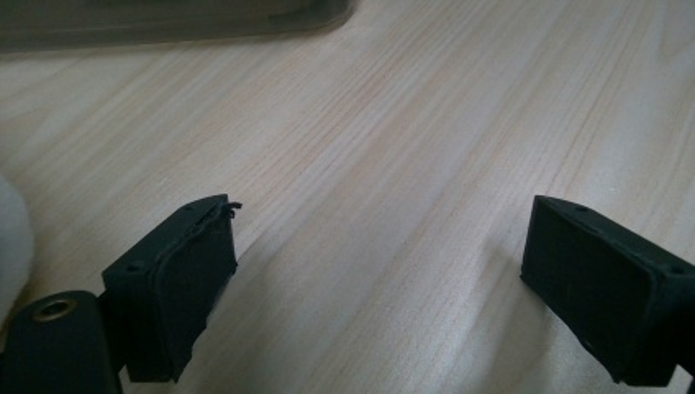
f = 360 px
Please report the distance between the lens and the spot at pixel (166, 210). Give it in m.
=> Around 0.112 meters
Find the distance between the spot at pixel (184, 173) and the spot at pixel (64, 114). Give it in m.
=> Around 0.056 meters
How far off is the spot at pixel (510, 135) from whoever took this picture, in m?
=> Around 0.126 meters
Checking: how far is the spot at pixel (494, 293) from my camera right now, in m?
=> Around 0.101 meters
